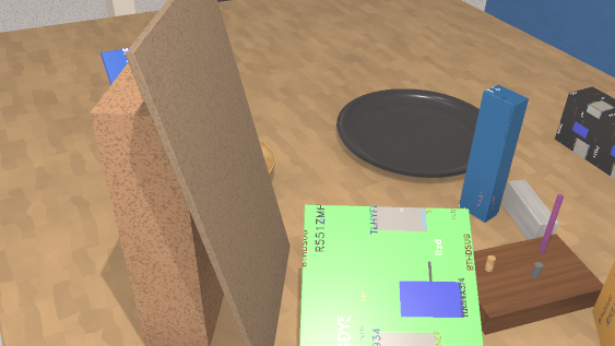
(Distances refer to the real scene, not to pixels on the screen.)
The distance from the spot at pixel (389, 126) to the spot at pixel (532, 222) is 0.223m.
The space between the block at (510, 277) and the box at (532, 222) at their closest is 0.005m.
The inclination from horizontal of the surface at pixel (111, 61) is 53 degrees.
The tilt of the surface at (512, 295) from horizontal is 0 degrees.
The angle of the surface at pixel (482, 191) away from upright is 0 degrees.
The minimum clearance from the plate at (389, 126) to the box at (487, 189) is 0.024m.
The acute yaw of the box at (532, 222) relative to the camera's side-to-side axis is 80 degrees.
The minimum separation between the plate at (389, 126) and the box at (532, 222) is 0.044m.
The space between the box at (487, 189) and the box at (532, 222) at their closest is 0.011m.
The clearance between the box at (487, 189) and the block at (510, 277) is 0.050m.
